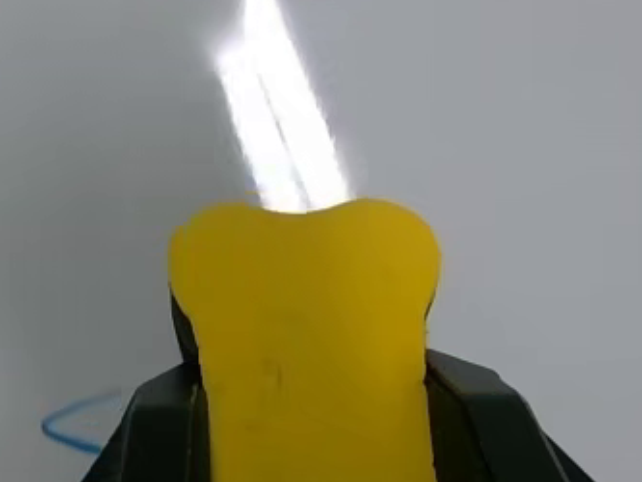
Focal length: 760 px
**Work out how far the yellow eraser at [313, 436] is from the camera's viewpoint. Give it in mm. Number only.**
81

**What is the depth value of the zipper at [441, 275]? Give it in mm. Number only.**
Can't see any zipper.

